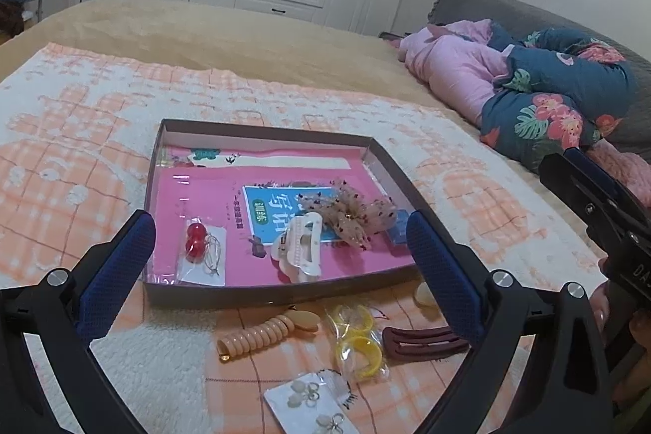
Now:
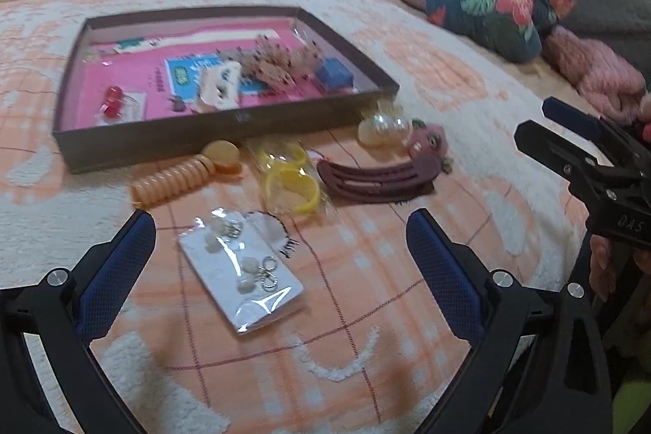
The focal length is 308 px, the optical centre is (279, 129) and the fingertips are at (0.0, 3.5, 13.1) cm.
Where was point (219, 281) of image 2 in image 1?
[295, 428]
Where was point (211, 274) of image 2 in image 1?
[289, 423]
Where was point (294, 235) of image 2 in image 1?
[355, 391]
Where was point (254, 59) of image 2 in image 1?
[333, 209]
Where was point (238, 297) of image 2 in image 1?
out of view
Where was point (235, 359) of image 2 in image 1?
out of view
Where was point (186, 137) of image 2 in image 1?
[269, 297]
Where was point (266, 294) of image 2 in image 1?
out of view
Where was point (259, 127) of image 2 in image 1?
[335, 291]
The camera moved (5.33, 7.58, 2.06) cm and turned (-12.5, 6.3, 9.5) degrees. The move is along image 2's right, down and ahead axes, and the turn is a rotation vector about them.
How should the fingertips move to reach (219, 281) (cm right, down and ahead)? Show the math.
Same point in image 1: (295, 428)
Lens distortion: too large to triangulate
Depth ≈ 13.8 cm
Right of the camera ≈ -3.0 cm
Down from the camera ≈ 7.6 cm
From the fingertips = (right, down, depth) − fingertips = (-3.0, 7.6, 13.8) − (0.0, 3.5, 13.1) = (-3.0, 4.1, 0.7) cm
Between the fingers? no
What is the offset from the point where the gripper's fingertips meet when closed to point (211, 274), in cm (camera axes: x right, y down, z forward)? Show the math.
Same point in image 1: (289, 423)
Lens distortion: too large to triangulate
Depth ≈ 14.1 cm
Right of the camera ≈ -3.4 cm
Down from the camera ≈ 7.4 cm
From the fingertips = (right, down, depth) − fingertips = (-3.4, 7.4, 14.1) − (0.0, 3.5, 13.1) = (-3.4, 3.9, 1.0) cm
Between the fingers? no
